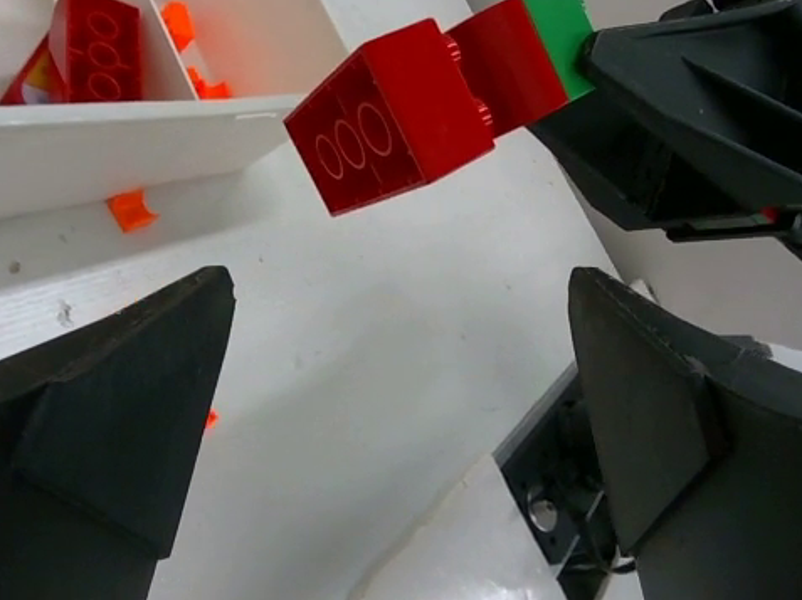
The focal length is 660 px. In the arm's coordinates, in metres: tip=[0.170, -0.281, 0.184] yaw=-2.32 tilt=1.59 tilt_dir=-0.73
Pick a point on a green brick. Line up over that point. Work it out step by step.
Green brick: pixel (555, 5)
Going straight down, the gripper lands at: (79, 476)
Gap right in the picture ~ 0.010 m
Gap up in the picture ~ 0.073 m
Picture right, in the arm's axes = (cos(yaw), sin(yaw)) = (cos(-2.32), sin(-2.32)) = (-0.681, -0.732)
Picture up, in the arm's axes = (-sin(yaw), cos(yaw)) = (0.732, -0.681)
Move = gap right * picture right + gap up * picture up = 0.010 * (-0.681, -0.732) + 0.073 * (0.732, -0.681) = (0.047, -0.057) m
Goal = tip + move = (0.170, -0.281) + (0.047, -0.057) = (0.217, -0.338) m
Length of the move = sqrt(0.047**2 + (-0.057)**2) = 0.074 m
Lined up to begin with (within 0.02 m)? 0.074 >= 0.02, so no
